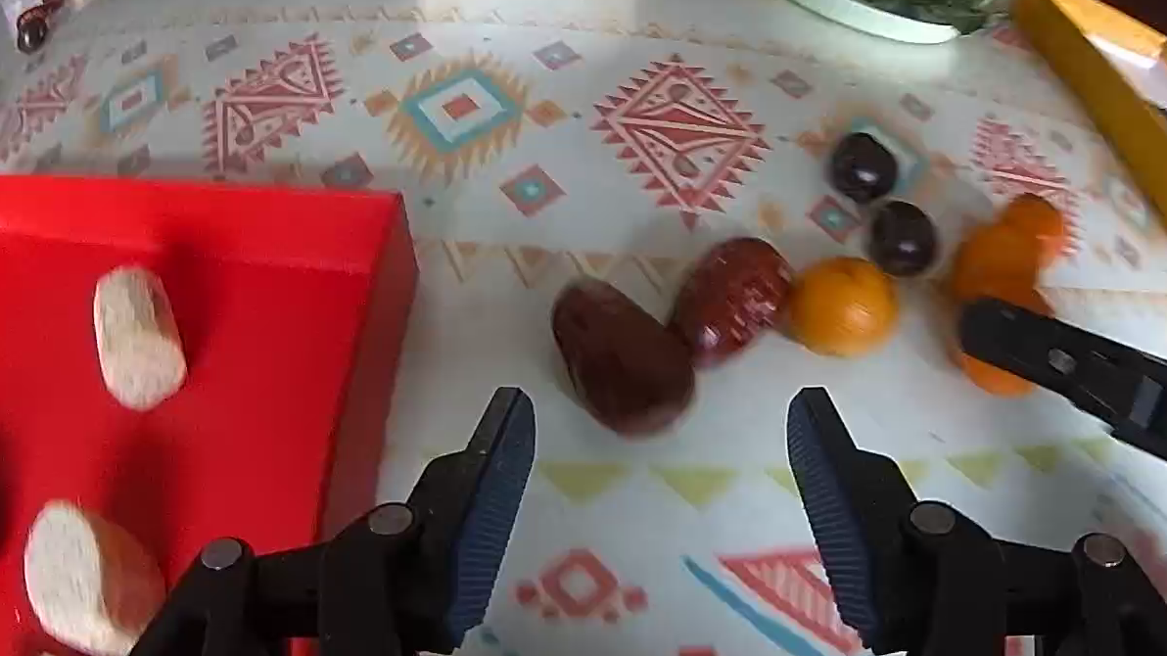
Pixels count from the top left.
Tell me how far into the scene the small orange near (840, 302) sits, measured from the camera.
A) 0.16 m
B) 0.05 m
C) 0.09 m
A) 0.16 m
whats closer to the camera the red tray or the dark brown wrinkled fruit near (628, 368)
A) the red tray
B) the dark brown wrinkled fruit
B) the dark brown wrinkled fruit
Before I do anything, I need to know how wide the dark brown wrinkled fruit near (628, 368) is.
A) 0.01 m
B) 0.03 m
B) 0.03 m
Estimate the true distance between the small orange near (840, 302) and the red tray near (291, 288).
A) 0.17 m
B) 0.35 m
A) 0.17 m
